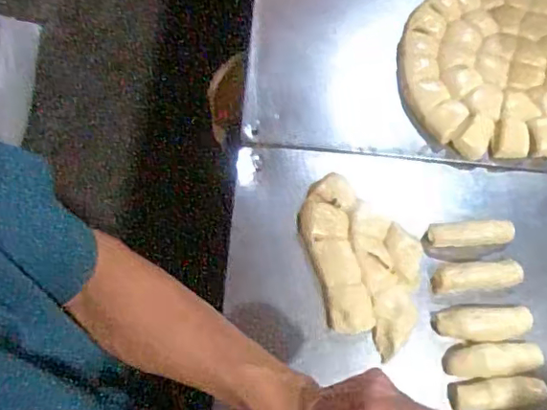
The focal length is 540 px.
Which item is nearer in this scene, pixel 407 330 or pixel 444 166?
pixel 407 330

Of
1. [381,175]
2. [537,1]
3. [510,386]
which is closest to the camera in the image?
[510,386]

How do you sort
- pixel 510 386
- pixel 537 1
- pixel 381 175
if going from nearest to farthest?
pixel 510 386 < pixel 381 175 < pixel 537 1

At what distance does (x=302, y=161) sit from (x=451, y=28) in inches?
11.84

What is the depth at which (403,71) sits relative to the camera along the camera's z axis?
0.715 m

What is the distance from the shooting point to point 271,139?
2.330 feet

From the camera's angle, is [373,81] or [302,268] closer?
[302,268]

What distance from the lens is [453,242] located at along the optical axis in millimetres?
641

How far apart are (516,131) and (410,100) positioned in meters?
0.149

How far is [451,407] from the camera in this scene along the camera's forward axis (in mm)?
588

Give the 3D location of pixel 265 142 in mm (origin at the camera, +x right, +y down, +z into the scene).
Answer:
(-10, -83, 706)

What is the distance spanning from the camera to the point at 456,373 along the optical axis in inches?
23.52

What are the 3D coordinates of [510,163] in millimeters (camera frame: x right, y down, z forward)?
(315, -55, 714)

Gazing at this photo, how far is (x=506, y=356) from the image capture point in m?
0.587

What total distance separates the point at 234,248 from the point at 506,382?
342 mm

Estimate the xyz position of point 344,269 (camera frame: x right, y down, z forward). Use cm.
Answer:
(8.2, 7.5, 61.9)

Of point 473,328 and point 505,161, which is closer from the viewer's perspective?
point 473,328

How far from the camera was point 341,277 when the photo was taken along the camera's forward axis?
2.020 ft

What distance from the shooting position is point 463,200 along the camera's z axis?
2.260 feet

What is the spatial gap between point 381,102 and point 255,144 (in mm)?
283

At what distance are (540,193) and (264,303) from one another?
0.385m

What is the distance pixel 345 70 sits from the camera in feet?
2.852

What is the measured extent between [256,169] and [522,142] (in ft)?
1.173
